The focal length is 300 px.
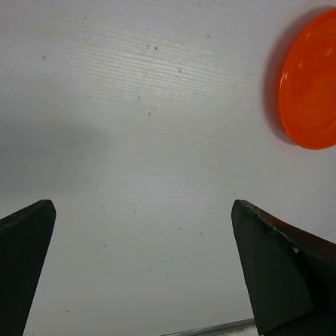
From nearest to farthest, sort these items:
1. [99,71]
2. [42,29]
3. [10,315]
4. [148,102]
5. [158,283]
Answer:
[10,315], [42,29], [99,71], [148,102], [158,283]

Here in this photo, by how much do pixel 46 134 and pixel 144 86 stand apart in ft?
0.315

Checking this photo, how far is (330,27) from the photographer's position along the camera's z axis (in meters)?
0.312

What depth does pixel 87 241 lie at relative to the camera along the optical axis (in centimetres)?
29.4

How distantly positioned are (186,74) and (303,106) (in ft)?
0.484

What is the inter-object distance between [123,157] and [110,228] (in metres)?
0.076

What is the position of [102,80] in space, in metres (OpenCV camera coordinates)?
(-0.057, -0.075, 0.250)

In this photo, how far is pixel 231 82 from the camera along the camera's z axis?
0.983 ft

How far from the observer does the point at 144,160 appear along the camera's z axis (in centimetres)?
29.0

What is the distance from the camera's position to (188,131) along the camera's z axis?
0.298 metres

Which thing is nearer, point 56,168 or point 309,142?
point 56,168

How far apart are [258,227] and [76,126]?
0.625ft

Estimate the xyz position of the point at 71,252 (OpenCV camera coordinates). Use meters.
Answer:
(-0.098, 0.086, 0.292)

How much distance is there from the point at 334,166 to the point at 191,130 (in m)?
0.225

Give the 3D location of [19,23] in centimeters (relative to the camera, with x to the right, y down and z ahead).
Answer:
(-11.0, -10.7, 21.4)

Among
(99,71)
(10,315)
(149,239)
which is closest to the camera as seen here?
(10,315)

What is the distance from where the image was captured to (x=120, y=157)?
27.9 centimetres

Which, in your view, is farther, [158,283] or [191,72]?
[158,283]

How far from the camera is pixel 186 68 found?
0.276 m

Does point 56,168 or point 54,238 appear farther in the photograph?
point 54,238

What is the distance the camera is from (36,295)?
29.2cm

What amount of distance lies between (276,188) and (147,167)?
175 millimetres

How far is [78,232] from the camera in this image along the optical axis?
0.287 metres
